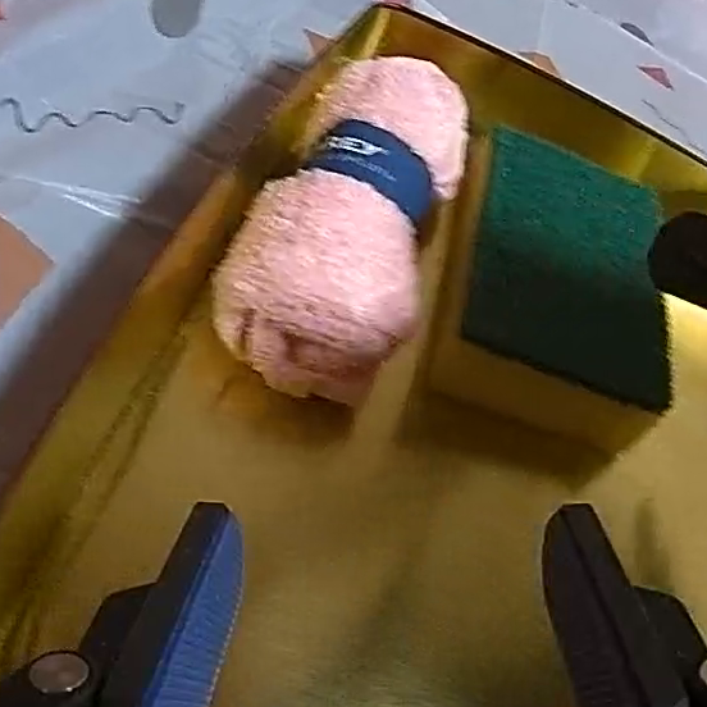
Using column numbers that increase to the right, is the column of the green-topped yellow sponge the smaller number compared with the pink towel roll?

No

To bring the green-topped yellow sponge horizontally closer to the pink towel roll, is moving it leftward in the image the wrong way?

No

